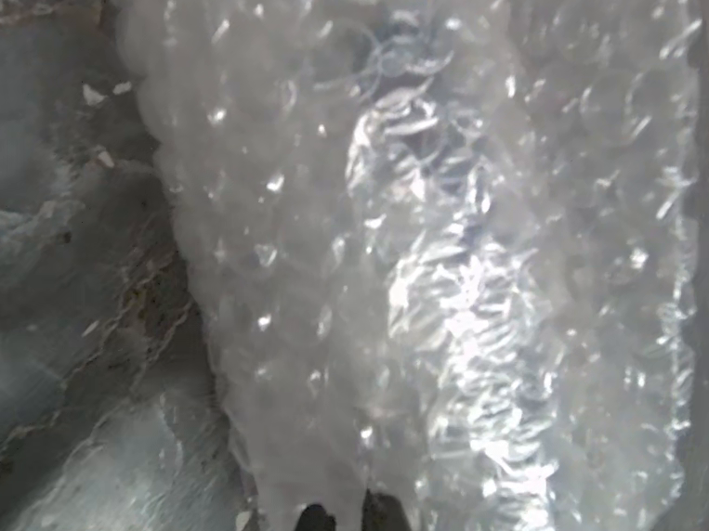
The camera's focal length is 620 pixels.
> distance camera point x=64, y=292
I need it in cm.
10.0
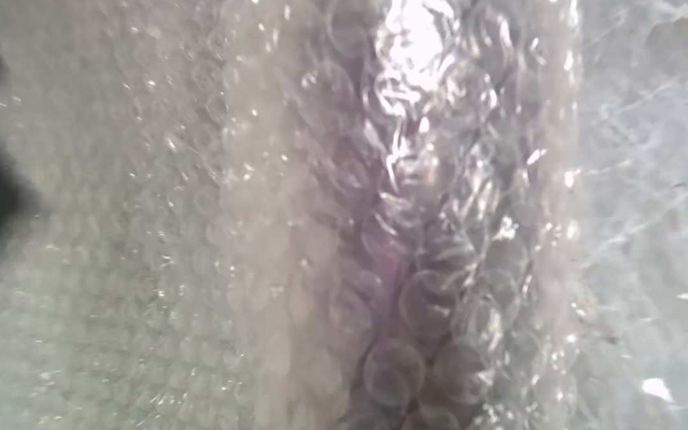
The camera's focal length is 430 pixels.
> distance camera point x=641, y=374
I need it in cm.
9.1
